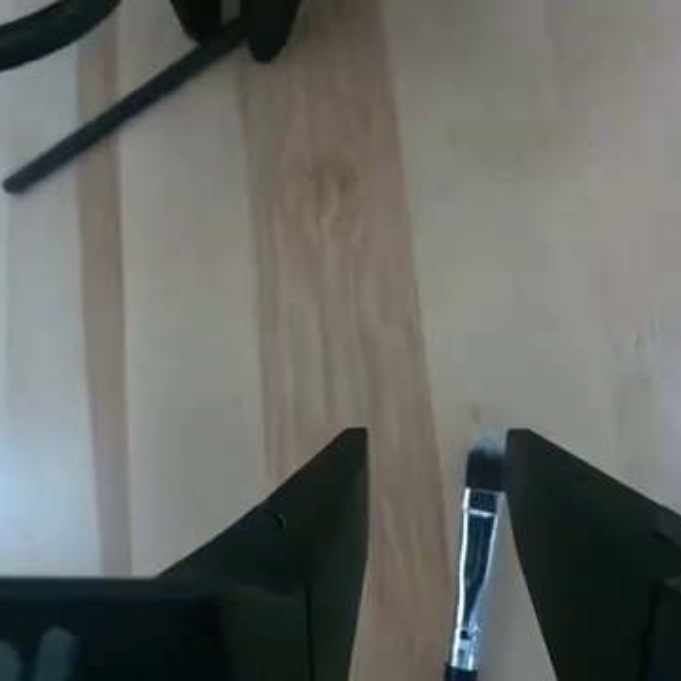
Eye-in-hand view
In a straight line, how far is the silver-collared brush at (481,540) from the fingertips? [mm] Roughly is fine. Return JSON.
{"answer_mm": 44}
